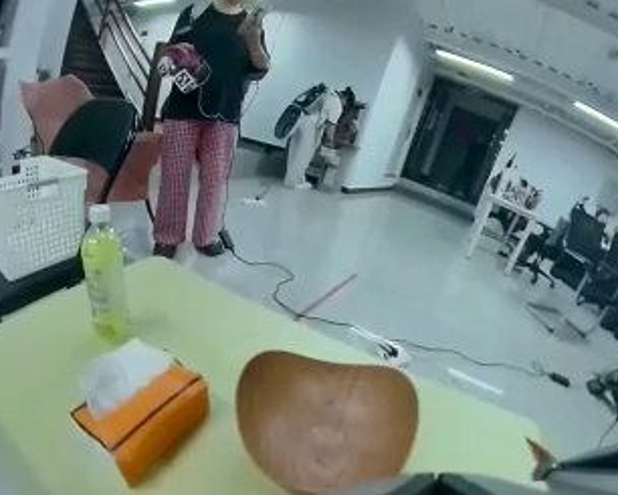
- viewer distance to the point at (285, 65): 4.65m
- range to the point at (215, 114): 1.63m
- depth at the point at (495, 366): 1.25m
